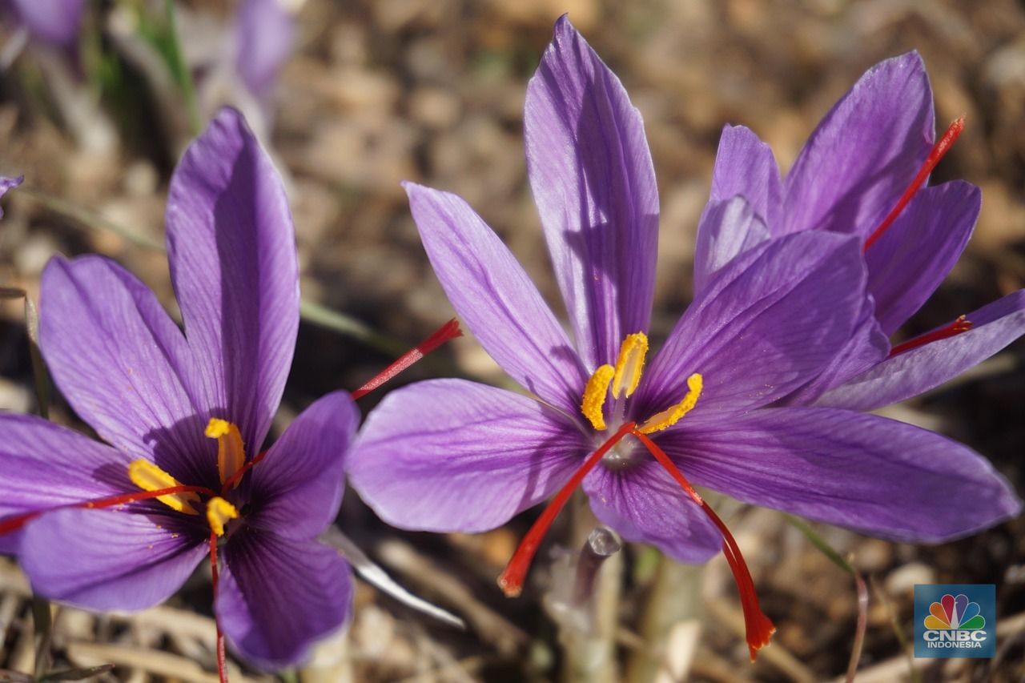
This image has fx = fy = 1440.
1. Confirm or deny: the purple veined petal seen at (592, 194) is wider than 0.98 in. (Y/N)
N
2. Guess how far the purple veined petal seen at (592, 194) is from the lens. Report lengths in inches.
6.3 in
3. camera to the red saffron thread seen at (732, 557) distance pls
Report lengths in inches.
6.0 in
